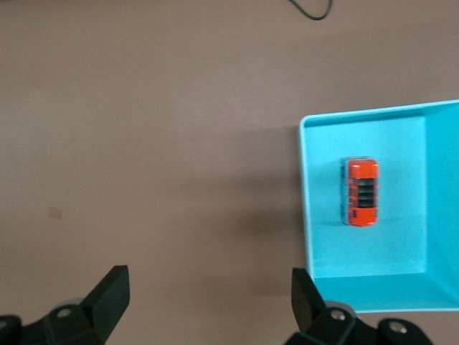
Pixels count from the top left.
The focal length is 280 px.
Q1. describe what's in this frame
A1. A blue plastic bin with a small orange-red toy vehicle inside sits on a brownish surface, with two black gripper fingers at the bottom edge and a bit of dark cable at the top.

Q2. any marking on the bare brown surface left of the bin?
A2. Yes, there's a small, faint, slightly darker patch toward the left side.

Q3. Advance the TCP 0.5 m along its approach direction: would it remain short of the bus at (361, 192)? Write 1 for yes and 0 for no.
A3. 0

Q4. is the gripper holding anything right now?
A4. No, there's nothing between the two black fingers.

